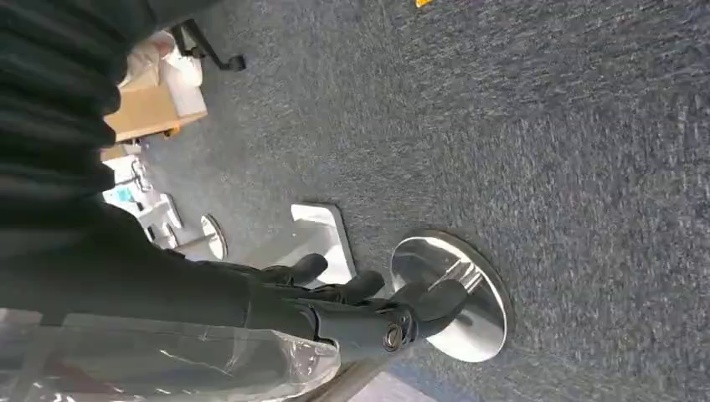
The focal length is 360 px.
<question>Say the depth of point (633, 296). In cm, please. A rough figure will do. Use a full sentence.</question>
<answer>The camera depth at point (633, 296) is 58 cm.</answer>
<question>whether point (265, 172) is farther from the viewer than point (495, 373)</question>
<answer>yes</answer>
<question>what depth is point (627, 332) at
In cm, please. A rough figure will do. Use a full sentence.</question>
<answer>Measured from the camera, point (627, 332) is 61 cm away.</answer>
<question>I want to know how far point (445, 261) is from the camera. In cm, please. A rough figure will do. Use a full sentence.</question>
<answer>From where the picture was taken, point (445, 261) is about 84 cm away.</answer>
